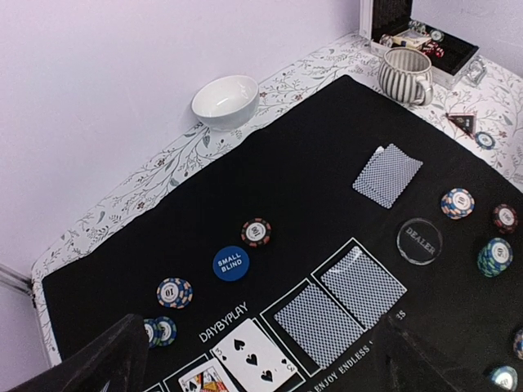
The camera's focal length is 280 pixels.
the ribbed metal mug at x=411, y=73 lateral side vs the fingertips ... right
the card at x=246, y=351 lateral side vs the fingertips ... left
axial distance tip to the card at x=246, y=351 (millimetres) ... 114
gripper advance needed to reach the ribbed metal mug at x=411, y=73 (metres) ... 0.358
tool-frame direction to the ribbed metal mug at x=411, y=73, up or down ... up
